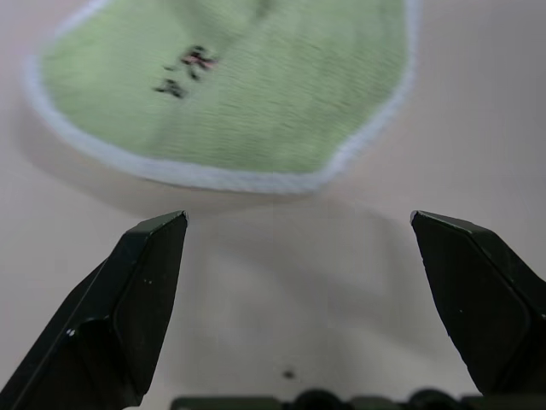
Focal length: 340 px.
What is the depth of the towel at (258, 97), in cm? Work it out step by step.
Actual size ≈ 18.7 cm
Edges: (28, 97), (403, 97)
Apparent size = 403 - 28 = 375 px
Distance = focal length * actual size / apparent size = 340 * 18.7 / 375 = 17.0 cm
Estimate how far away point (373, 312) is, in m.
0.111
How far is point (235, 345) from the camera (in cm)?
11.5
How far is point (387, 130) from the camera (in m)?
0.140
